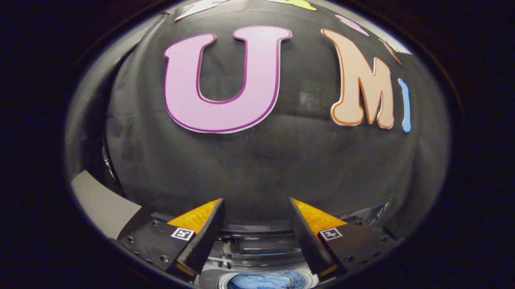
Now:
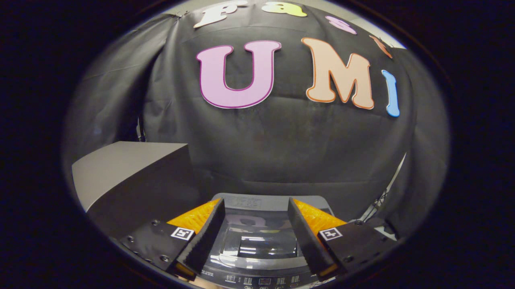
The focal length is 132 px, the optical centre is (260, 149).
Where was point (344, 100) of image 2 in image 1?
[371, 120]
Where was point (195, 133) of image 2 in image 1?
[165, 161]
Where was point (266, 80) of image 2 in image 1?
[267, 87]
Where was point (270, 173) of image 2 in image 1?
[268, 213]
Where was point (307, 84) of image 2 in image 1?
[329, 96]
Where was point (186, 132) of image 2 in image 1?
[154, 159]
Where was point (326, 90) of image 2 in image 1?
[355, 106]
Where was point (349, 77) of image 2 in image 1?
[377, 88]
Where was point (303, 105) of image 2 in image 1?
[321, 129]
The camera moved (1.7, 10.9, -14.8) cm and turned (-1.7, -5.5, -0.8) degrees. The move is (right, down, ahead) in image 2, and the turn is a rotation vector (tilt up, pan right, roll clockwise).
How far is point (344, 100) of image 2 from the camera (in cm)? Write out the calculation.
In image 1: (371, 120)
Lens distortion: too large to triangulate
Depth: about 36.2 cm
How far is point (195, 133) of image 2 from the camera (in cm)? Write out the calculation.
In image 1: (165, 161)
Lens distortion: too large to triangulate
Depth: about 48.6 cm
